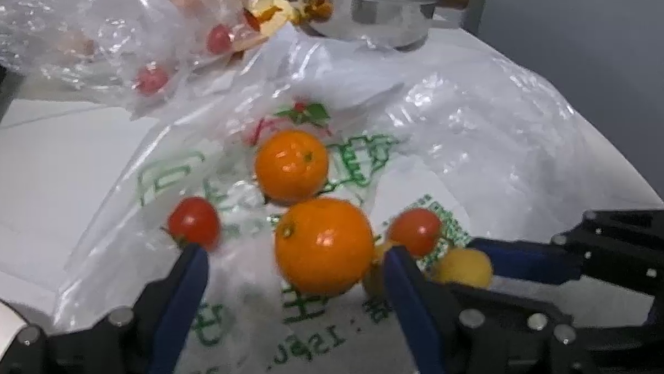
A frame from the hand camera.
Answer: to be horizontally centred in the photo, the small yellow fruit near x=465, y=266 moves left.
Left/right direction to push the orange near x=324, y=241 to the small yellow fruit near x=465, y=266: right.
